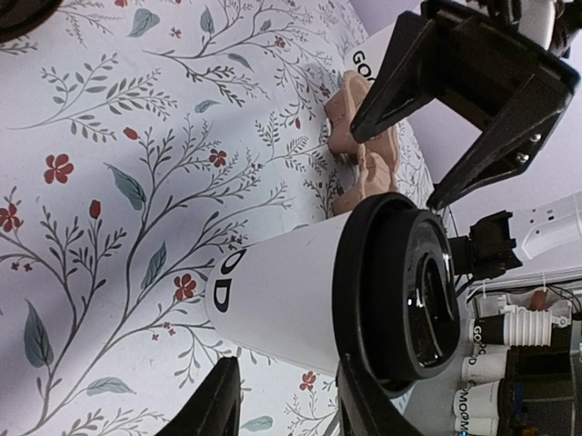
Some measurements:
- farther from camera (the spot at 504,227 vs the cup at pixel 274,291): spot at 504,227
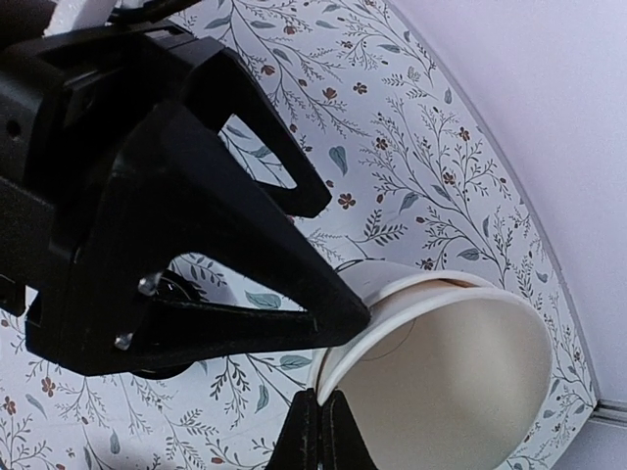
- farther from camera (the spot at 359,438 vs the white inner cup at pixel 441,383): white inner cup at pixel 441,383
